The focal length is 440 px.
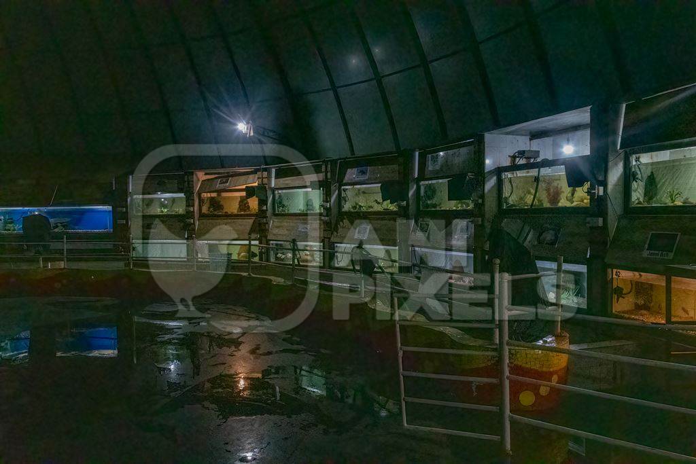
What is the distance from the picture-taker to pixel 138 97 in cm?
2041

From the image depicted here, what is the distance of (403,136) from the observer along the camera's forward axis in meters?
15.0

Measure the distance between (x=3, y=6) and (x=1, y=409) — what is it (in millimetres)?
21063

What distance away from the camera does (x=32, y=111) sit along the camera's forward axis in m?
21.2

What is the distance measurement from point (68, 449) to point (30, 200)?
2153 cm

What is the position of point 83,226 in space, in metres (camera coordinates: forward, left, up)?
(22.17, 13.22, 0.27)

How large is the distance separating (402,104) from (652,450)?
12.7 meters

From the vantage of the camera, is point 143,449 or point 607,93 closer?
point 143,449

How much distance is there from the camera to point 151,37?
62.8 ft

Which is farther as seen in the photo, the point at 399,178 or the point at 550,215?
the point at 399,178

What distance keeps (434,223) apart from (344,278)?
329cm

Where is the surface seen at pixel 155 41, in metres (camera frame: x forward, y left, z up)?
(19.20, 8.33, 8.23)

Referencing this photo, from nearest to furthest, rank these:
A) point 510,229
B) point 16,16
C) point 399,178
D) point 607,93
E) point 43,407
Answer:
point 43,407, point 607,93, point 510,229, point 399,178, point 16,16

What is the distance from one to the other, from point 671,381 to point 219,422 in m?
6.05

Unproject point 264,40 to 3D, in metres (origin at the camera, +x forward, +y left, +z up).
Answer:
(17.20, 3.23, 7.43)

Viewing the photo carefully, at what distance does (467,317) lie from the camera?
8906mm

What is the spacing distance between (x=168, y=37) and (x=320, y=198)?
9.56 metres

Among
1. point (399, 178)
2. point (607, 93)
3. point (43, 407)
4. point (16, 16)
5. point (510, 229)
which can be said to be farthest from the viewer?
point (16, 16)

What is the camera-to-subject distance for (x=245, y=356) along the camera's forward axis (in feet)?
27.3

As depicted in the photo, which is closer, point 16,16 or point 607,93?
point 607,93

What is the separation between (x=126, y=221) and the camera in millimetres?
22047

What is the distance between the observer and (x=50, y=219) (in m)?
22.4

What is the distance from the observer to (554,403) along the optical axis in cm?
566
